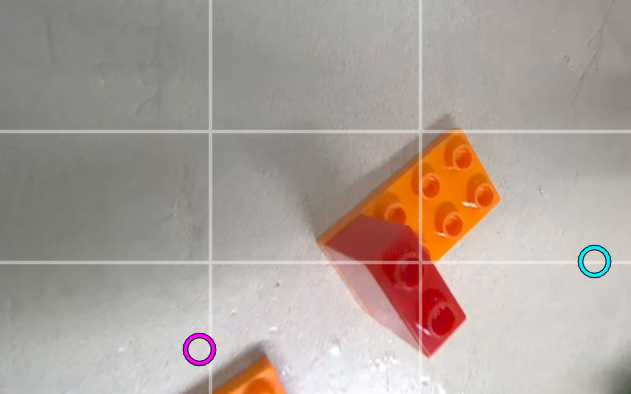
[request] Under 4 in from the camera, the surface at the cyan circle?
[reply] Nope.
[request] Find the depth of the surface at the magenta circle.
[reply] In camera coordinates, the surface at the magenta circle has a depth of 6.7 in.
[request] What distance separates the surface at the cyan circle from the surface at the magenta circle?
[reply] The straight-line distance between the surface at the cyan circle and the surface at the magenta circle is 6.3 in.
